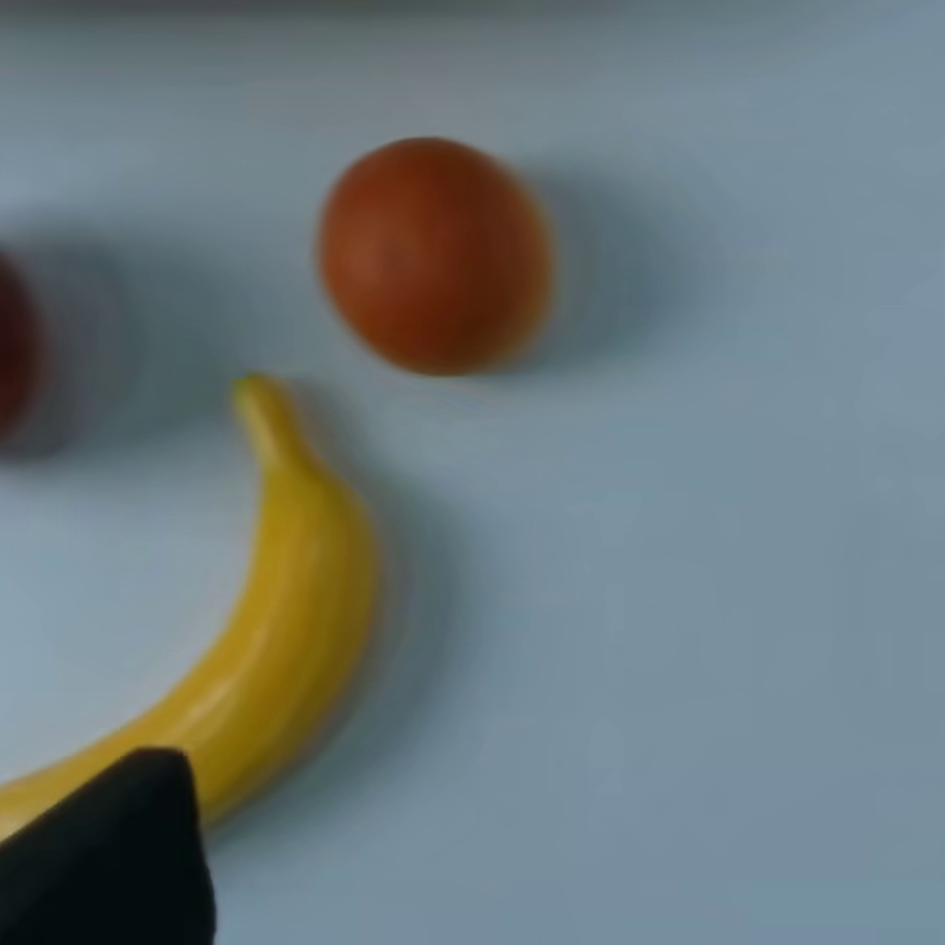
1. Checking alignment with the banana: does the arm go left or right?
It's left for the banana.
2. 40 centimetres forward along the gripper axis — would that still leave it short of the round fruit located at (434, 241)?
No
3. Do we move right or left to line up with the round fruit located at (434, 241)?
Hmm, left.
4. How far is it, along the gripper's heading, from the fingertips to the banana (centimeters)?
19.1 centimetres along the approach axis.
